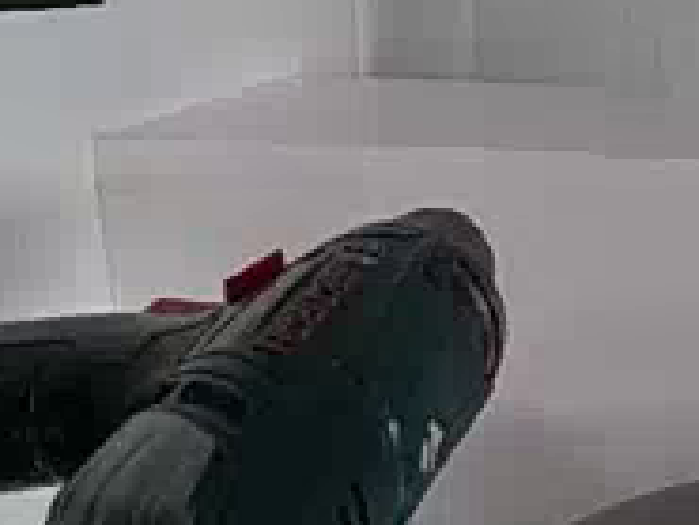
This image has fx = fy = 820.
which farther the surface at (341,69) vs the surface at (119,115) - The surface at (341,69).
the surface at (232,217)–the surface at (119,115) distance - 0.076 m.
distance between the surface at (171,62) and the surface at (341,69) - 0.386 m.
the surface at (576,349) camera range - 0.344 m.
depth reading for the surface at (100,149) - 0.368 m.
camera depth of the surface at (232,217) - 0.361 m.
